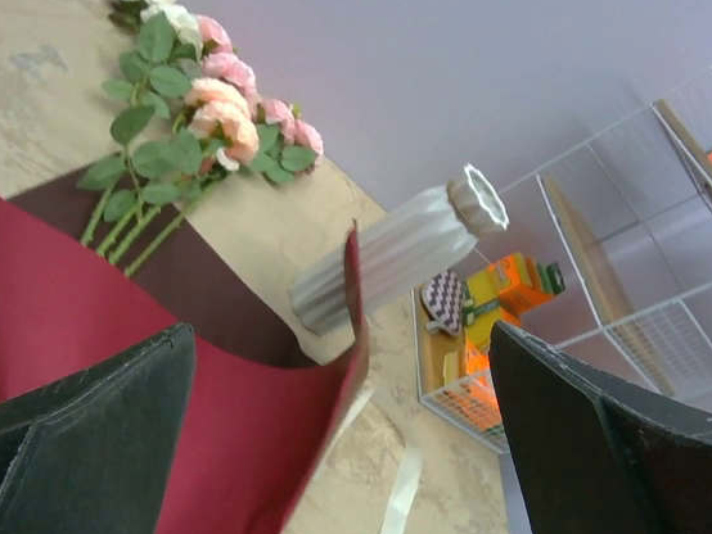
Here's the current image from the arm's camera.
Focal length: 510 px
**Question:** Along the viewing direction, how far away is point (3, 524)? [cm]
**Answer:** Roughly 6.5 centimetres from the viewpoint.

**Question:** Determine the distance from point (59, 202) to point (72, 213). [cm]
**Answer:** Approximately 1.3 centimetres.

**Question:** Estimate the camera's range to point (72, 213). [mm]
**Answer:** The camera is 415 millimetres from point (72, 213).

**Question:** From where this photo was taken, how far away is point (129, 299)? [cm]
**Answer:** It's about 39.9 centimetres away.

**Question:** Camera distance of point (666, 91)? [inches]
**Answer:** It's roughly 28.0 inches from the lens.

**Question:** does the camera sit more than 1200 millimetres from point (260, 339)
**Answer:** no

